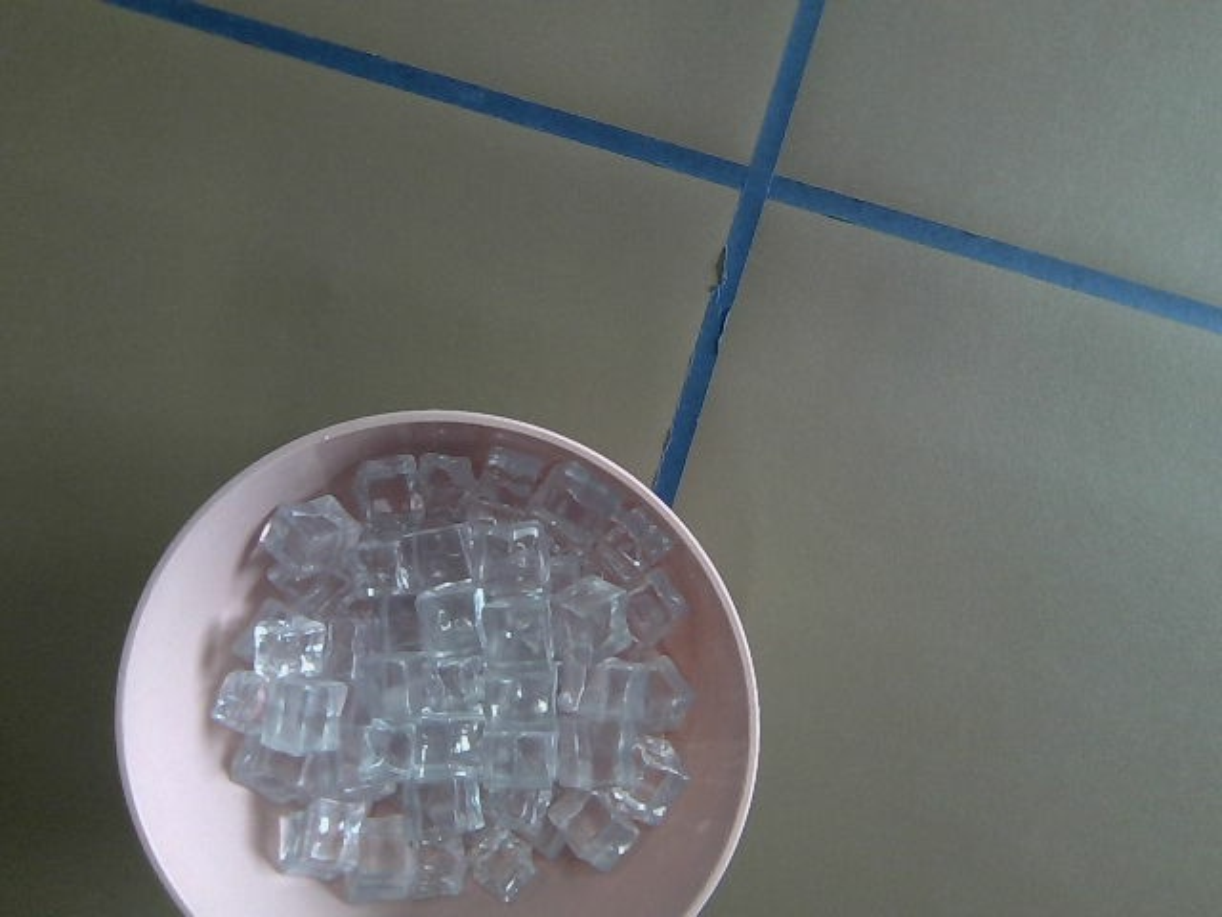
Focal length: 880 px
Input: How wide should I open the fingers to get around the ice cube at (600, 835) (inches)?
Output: 1.3 inches
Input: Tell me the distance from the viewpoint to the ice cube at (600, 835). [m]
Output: 0.330 meters
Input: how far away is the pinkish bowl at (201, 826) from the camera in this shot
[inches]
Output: 11.9 inches
